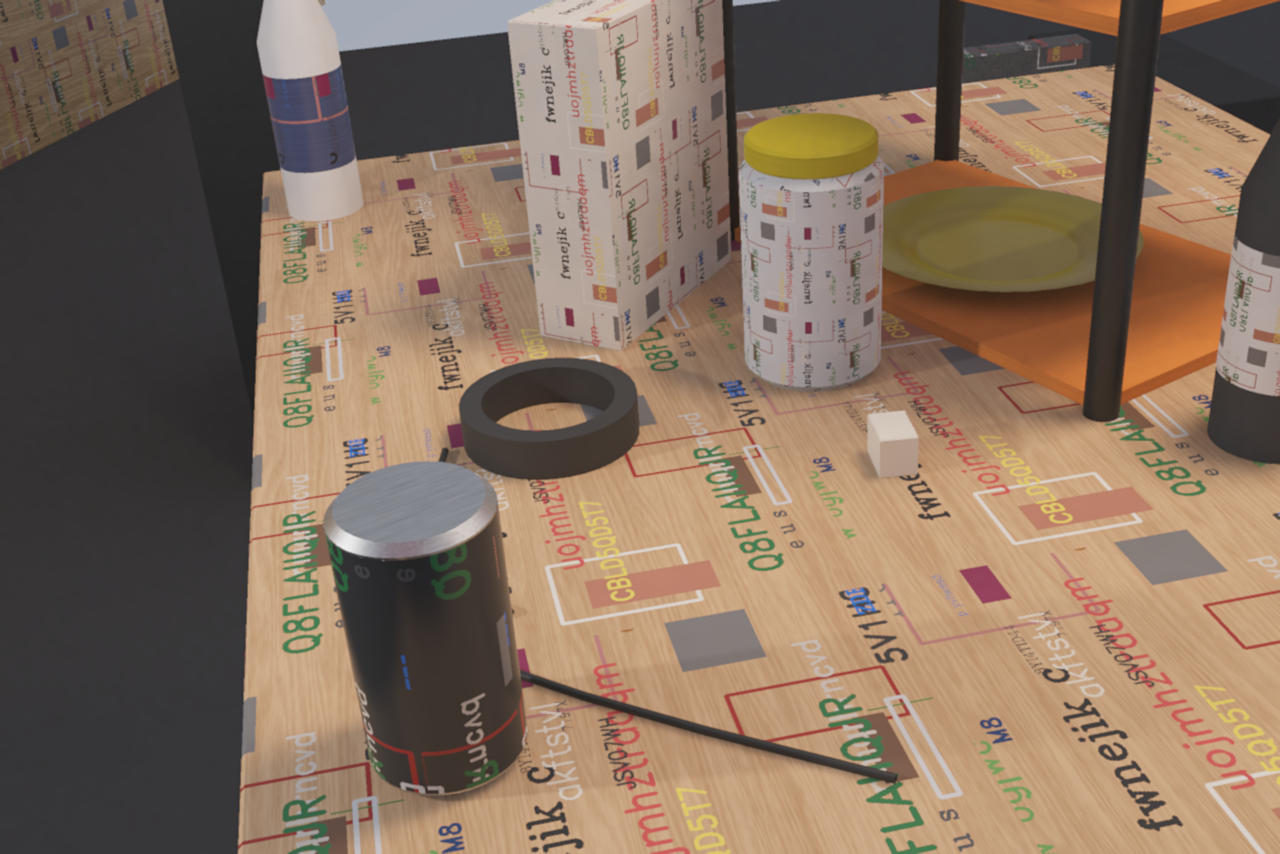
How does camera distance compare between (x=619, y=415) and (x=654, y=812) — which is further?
(x=619, y=415)

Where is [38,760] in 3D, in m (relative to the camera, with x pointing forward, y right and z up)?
(1.986, -0.807, -0.447)

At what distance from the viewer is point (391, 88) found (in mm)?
4735

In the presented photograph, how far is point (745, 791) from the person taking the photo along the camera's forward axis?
0.586 metres

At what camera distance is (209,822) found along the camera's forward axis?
1.862m

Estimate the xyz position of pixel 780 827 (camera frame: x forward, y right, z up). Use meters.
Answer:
(0.567, 0.054, -0.154)

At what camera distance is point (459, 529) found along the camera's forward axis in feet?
1.778

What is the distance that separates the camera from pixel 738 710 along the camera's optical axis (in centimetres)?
62.9

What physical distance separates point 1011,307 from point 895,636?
1.124 feet

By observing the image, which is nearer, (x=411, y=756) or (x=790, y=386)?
(x=411, y=756)

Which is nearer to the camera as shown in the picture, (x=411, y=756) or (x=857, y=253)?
(x=411, y=756)

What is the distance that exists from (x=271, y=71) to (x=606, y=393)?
449 mm

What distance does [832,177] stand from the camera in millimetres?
810

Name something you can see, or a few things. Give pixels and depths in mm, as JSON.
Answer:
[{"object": "plate", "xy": [993, 238], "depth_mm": 1027}, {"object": "box", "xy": [621, 160], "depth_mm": 892}]

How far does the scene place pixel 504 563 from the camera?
1.881ft

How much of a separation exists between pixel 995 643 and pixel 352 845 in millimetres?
289

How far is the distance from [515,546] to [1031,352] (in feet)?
1.118

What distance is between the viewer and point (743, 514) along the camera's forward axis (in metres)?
0.763
